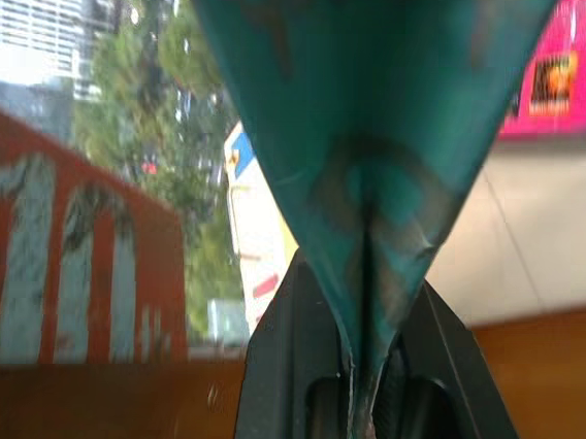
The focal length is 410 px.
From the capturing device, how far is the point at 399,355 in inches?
2.48

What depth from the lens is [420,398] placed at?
6.2 cm

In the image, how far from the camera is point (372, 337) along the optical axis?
2.51 inches

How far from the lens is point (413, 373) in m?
0.060

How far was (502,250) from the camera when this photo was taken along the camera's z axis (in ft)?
1.194

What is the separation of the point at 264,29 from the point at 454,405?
5.8cm

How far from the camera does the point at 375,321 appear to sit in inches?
2.47

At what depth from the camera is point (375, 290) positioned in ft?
0.201

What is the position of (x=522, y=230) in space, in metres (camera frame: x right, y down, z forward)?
(0.202, 0.010, 0.349)

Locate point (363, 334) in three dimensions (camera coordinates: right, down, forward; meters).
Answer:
(0.011, 0.018, 0.065)

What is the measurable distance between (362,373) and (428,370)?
0.037ft

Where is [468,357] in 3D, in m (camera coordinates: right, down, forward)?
(0.028, 0.022, 0.064)

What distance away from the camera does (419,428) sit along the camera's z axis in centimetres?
6.4

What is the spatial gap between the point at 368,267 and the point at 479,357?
25mm

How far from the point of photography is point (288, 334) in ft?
0.215
